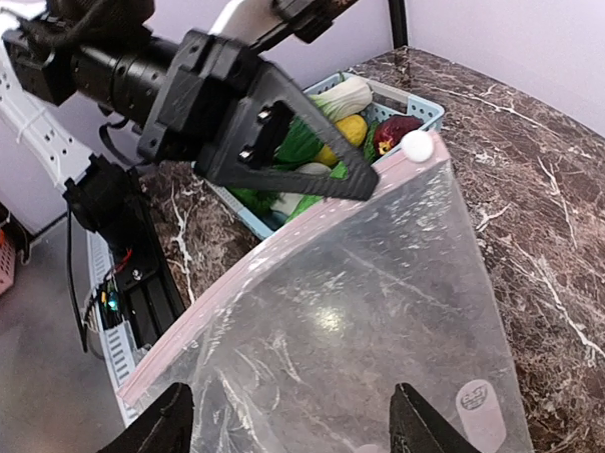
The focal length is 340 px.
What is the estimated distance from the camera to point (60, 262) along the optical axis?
50.1 centimetres

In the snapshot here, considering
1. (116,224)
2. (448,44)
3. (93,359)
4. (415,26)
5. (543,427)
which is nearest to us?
(543,427)

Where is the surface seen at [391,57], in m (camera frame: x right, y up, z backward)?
(0.210, 0.396, -0.723)

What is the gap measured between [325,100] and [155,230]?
0.316 m

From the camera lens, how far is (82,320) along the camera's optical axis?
0.404 m

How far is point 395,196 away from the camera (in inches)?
6.52

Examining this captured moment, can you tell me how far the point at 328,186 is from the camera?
162 mm

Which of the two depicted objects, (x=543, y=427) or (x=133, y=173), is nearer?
(x=543, y=427)

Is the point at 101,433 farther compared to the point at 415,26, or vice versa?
the point at 415,26

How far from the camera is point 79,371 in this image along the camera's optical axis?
355 mm

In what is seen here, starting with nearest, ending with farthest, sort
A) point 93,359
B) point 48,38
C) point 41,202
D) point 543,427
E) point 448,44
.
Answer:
point 48,38 → point 543,427 → point 93,359 → point 41,202 → point 448,44

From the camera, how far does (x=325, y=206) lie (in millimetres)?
168

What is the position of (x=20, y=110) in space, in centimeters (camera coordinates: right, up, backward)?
(-34.3, 14.4, -30.4)

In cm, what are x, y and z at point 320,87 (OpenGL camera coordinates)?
(2.9, 22.3, -52.2)

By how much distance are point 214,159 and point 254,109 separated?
0.100ft

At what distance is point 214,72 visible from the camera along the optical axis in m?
0.131

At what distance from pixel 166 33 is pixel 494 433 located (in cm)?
72.5

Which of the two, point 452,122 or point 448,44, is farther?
point 448,44

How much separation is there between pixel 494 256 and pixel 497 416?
0.592ft

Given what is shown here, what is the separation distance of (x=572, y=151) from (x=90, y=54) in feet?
2.035

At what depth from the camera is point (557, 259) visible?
328mm

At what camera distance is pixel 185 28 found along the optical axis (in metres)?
0.526

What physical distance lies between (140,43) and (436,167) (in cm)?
17.4
